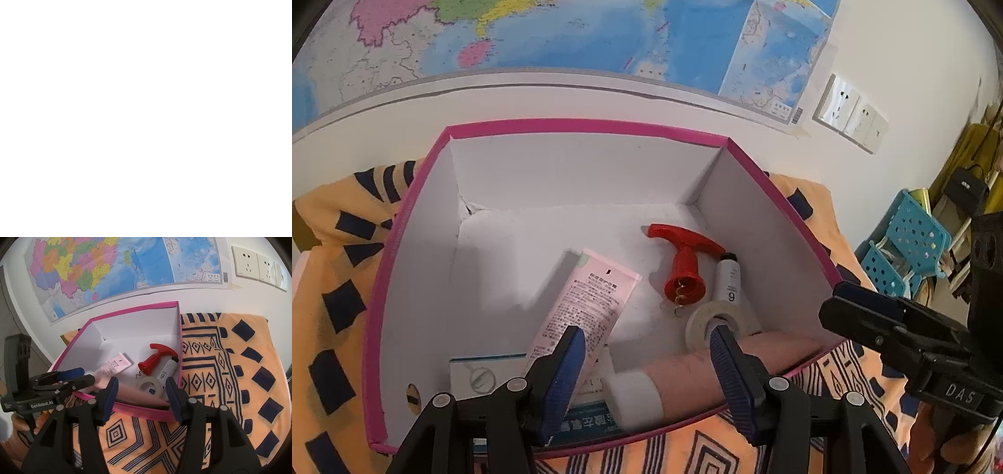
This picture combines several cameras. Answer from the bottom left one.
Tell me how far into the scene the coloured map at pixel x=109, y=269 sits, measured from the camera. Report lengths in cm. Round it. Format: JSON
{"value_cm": 26}
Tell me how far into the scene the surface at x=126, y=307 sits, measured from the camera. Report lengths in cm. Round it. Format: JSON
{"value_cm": 34}
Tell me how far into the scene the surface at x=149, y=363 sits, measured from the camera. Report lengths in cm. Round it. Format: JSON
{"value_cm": 24}
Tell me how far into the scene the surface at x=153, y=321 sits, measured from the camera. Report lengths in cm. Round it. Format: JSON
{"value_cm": 30}
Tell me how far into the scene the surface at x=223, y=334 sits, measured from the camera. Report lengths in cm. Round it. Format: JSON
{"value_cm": 24}
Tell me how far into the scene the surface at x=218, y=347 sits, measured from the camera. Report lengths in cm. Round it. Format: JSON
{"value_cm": 25}
